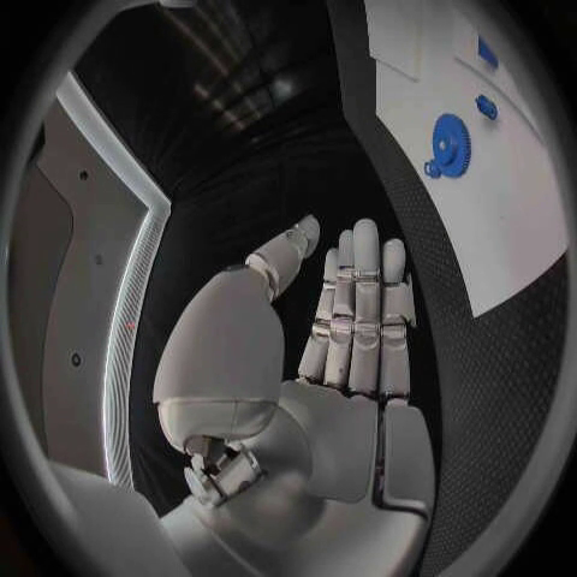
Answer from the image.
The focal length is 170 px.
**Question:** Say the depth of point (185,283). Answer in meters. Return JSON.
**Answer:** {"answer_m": 1.087}

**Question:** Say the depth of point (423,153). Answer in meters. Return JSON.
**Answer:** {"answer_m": 0.167}

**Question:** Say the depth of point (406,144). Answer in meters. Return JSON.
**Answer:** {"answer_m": 0.200}

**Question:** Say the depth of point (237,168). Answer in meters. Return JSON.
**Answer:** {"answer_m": 1.177}

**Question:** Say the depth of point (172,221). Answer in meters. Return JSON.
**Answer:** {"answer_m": 1.408}

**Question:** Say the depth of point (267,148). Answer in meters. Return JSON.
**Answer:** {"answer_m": 1.111}

